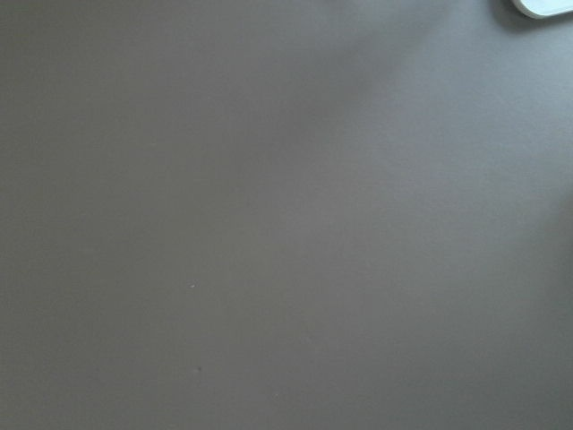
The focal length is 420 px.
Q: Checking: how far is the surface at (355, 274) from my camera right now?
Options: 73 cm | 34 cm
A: 34 cm
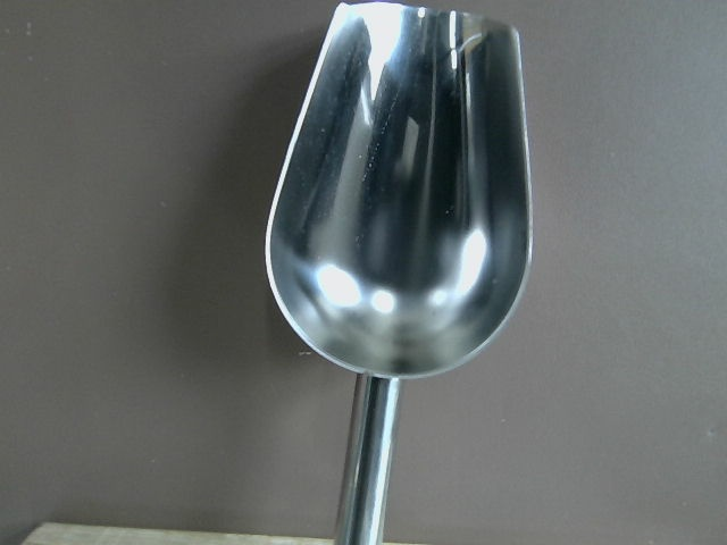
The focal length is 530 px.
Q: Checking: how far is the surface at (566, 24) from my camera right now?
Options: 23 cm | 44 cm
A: 23 cm
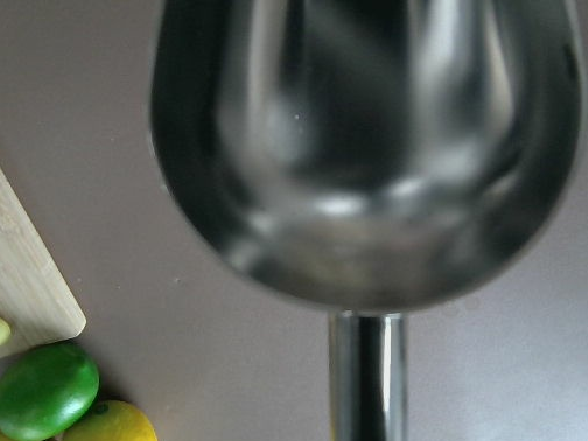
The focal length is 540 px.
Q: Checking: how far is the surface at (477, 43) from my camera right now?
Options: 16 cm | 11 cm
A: 16 cm
